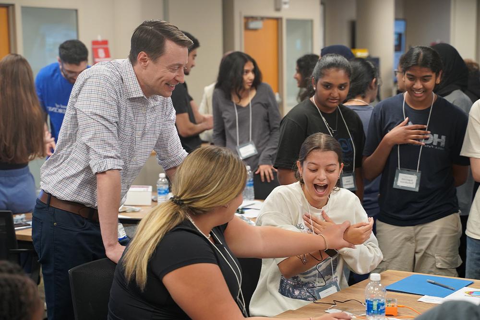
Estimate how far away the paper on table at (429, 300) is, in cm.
222.3
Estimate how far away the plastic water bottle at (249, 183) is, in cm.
449.2
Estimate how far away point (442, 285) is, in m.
2.379
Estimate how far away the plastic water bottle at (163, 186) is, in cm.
425.8
